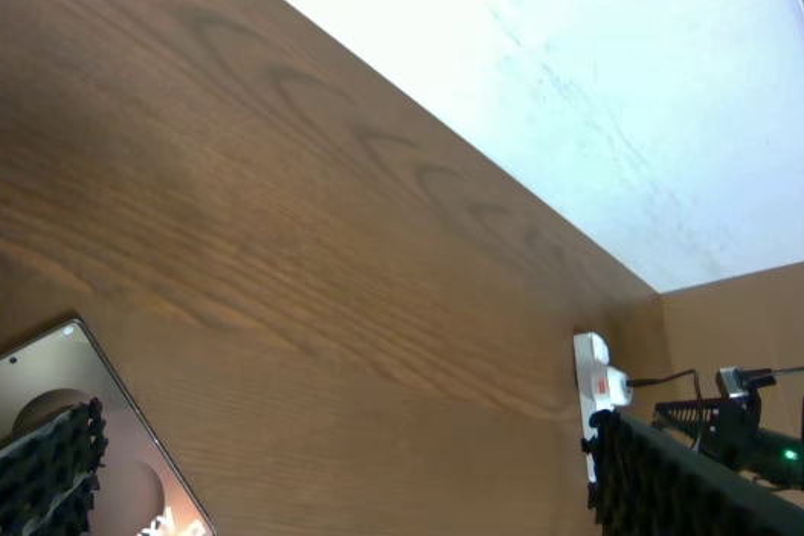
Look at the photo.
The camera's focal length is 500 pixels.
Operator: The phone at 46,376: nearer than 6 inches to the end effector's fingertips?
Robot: nope
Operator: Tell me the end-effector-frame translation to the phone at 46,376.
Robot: left: 6.8 inches, down: 4.1 inches and forward: 5.7 inches
